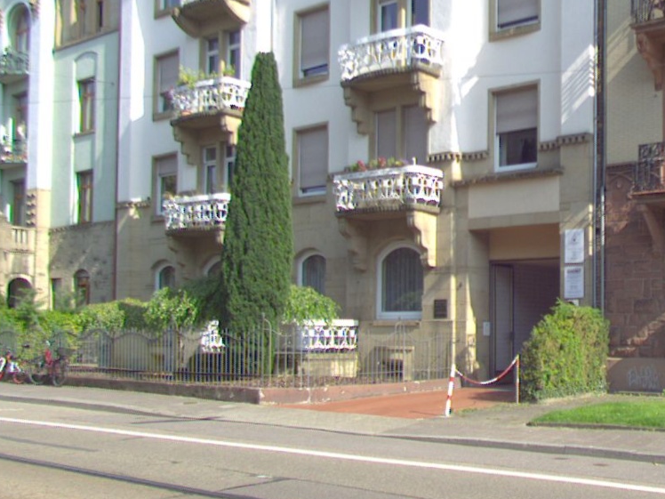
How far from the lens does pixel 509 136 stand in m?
24.1

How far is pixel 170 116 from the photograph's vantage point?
32227mm

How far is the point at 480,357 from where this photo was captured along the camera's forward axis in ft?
72.6

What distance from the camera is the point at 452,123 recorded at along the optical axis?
74.1 ft

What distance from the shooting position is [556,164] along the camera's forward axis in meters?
20.5

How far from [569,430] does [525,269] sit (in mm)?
11088

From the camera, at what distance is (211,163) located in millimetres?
30941

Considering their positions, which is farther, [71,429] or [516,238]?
[516,238]

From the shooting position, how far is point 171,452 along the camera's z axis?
12060 mm

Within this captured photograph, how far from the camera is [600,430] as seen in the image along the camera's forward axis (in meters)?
12.7

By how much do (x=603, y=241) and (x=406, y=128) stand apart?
268 inches

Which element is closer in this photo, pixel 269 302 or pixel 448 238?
pixel 269 302

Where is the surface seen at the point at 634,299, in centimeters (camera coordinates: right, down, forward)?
(662, 103, 1870)

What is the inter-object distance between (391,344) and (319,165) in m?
6.18

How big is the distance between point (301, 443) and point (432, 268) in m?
10.4

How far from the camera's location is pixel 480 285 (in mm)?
22308

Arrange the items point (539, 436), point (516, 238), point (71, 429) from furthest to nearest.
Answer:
1. point (516, 238)
2. point (71, 429)
3. point (539, 436)

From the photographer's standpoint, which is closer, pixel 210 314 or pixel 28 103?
pixel 210 314

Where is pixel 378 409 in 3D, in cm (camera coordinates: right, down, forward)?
(91, 302, 1720)

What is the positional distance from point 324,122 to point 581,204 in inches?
371

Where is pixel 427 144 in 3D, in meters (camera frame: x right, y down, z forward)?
(2.50, -2.64, 23.10)

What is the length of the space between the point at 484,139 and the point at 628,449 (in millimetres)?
12262

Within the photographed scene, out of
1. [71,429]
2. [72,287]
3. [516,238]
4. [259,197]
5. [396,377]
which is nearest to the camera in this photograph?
[71,429]
